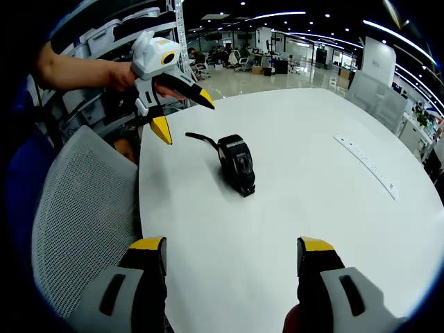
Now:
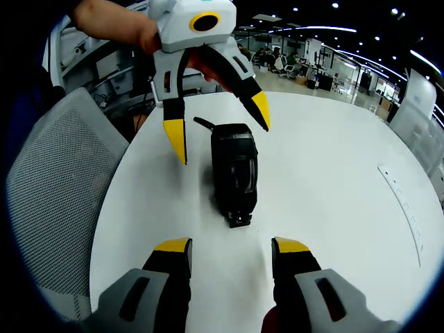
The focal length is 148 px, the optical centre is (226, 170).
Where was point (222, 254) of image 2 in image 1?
[245, 214]
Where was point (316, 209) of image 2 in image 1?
[291, 174]
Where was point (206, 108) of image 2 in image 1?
[189, 121]
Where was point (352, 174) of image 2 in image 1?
[312, 147]
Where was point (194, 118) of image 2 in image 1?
[186, 133]
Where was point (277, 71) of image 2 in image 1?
[232, 66]
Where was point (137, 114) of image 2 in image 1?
[116, 140]
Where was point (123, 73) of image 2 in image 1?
[93, 102]
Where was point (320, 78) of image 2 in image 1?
[275, 64]
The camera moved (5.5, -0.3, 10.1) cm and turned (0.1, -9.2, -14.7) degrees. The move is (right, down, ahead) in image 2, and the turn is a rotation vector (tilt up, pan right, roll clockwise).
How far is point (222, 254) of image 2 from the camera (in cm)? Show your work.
Match in image 1: (245, 214)
Lens distortion: too large to triangulate
Depth ≈ 13.7 cm
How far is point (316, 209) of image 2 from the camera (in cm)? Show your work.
Match in image 1: (291, 174)
Lens distortion: too large to triangulate
Depth ≈ 16.5 cm
